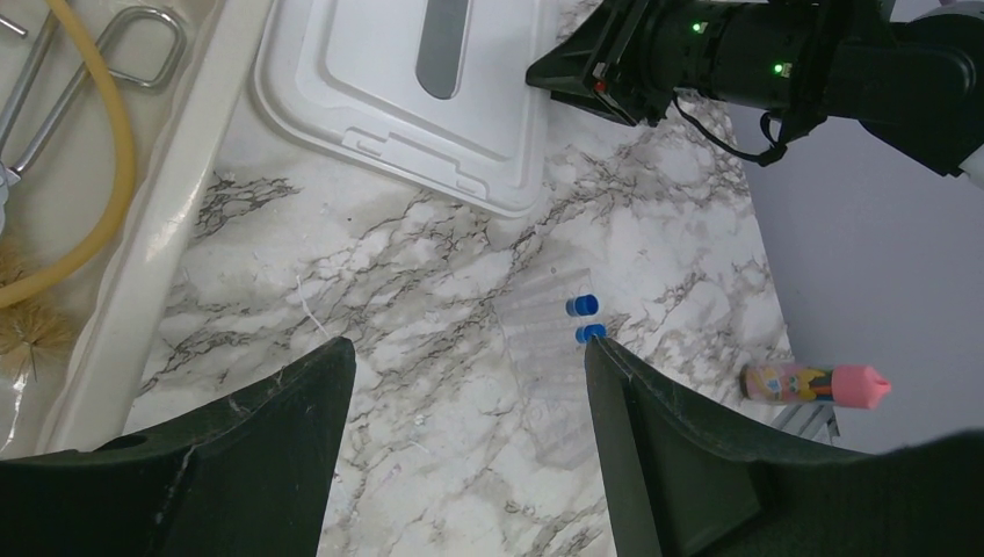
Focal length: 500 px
Q1. Picture-wise, is the blue cap located at (583, 306) up or down from the lid located at (391, 76)?
A1. down

Q2. hey, in this photo is the blue cap located at (583, 306) on the left or right side of the lid located at (391, 76)?
A2. right

